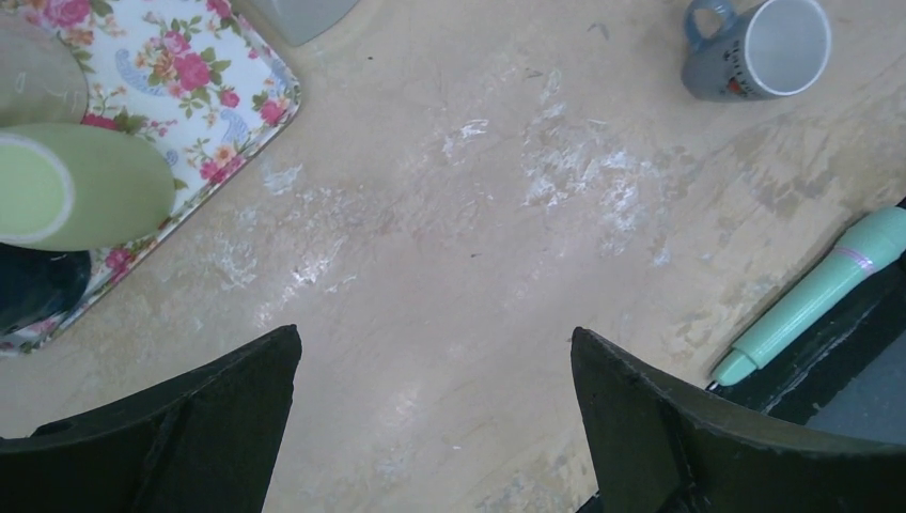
To get my fingers lined up with the tray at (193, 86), which way and how far do I move sideways?

Left: 188 mm.

To get my fingers lined up with the small mug at (760, 61), which way and how far do I move sideways?

Right: 233 mm.

How far forward along the approach axis does the tray sit relative to the gripper's fingertips?

240 mm.

